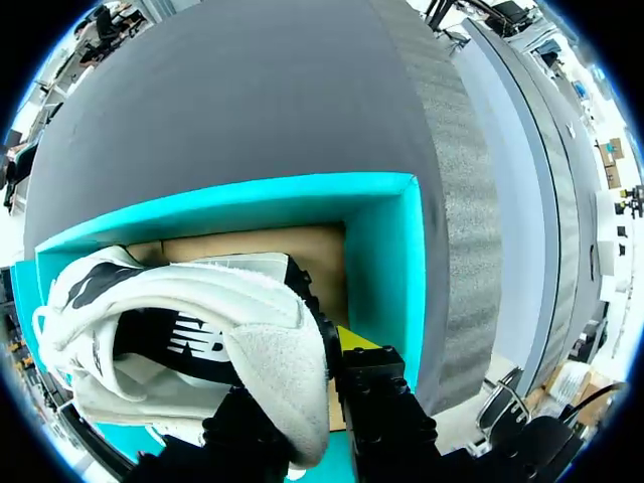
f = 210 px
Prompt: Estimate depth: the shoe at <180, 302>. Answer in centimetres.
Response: about 6.7 cm

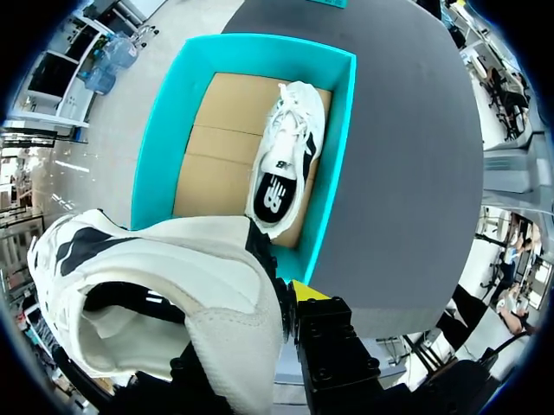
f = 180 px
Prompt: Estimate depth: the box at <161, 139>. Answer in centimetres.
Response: about 25.9 cm

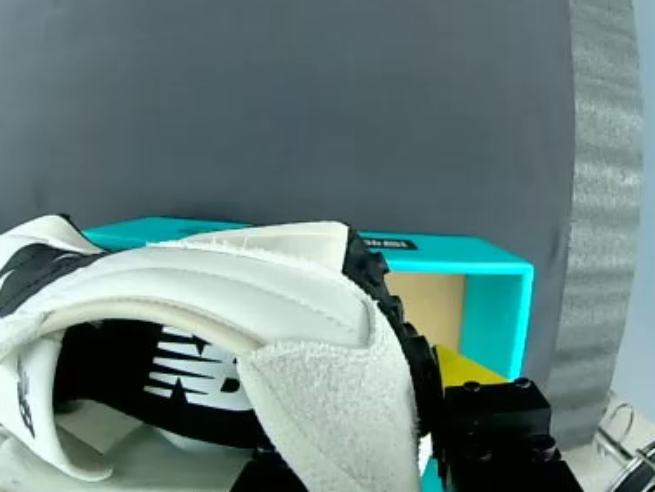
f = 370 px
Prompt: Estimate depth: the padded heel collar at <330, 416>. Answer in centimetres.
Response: about 6.8 cm

